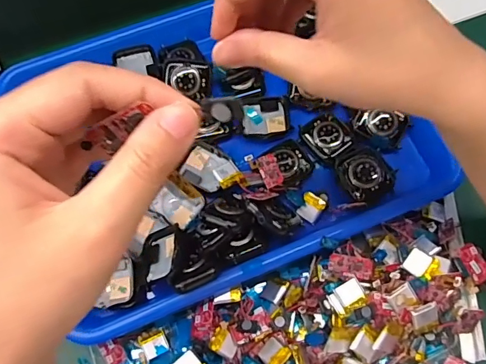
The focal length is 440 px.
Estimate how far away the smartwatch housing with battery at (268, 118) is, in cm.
37.2
